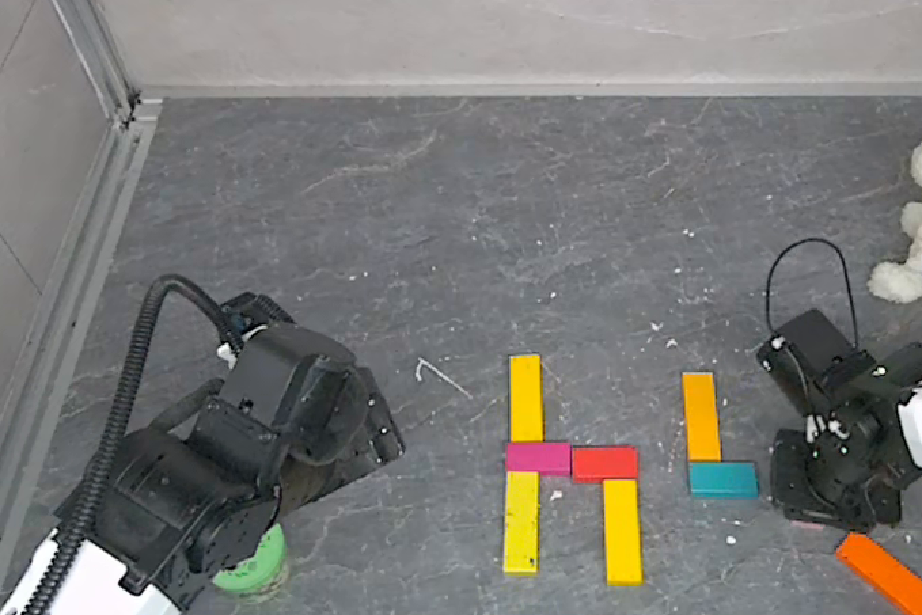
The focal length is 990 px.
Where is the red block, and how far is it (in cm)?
(588, 464), 92.4 cm
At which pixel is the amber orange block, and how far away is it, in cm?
(705, 440), 92.4 cm
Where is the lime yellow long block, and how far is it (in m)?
(522, 528), 0.879 m
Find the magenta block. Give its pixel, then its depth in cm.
(522, 456), 92.4 cm
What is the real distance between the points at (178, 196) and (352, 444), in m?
0.574
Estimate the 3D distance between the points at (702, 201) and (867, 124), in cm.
24.5
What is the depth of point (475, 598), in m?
0.849
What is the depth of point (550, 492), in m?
0.907
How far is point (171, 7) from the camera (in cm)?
117.1
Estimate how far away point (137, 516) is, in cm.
48.8
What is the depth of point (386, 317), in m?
1.030
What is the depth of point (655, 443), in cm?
93.9
